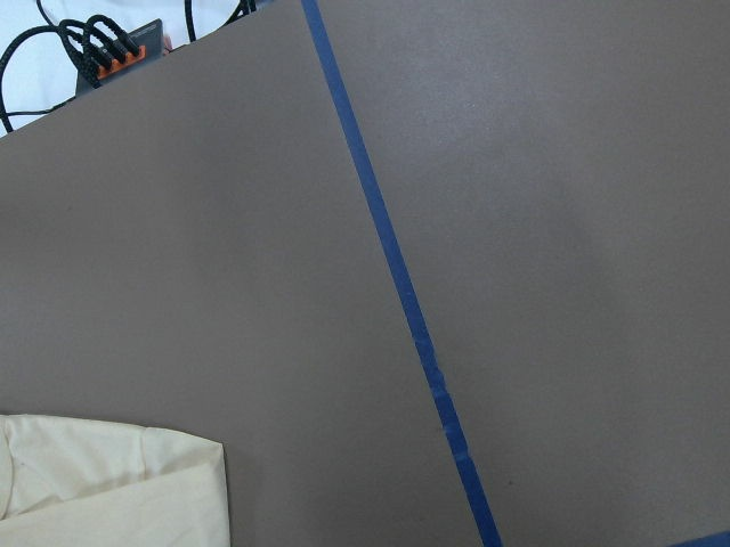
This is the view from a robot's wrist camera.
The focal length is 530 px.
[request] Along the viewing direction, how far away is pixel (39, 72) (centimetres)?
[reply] approx. 54.1 centimetres
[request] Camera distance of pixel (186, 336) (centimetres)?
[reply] approx. 35.4 centimetres
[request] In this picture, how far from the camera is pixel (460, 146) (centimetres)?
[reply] approx. 32.6 centimetres
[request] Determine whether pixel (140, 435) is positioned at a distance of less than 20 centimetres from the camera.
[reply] no
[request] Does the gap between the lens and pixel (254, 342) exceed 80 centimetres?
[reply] no
